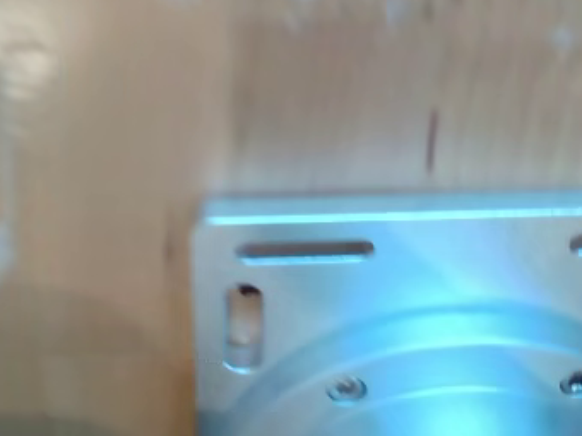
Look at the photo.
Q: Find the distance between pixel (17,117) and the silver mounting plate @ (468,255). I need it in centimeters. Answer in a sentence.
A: From pixel (17,117) to the silver mounting plate @ (468,255) it is 10.4 cm.
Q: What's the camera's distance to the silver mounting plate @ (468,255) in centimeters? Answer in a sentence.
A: The camera depth at the silver mounting plate @ (468,255) is 23.8 cm.
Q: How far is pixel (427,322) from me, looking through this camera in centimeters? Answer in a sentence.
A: Pixel (427,322) is at a depth of 24.4 cm.
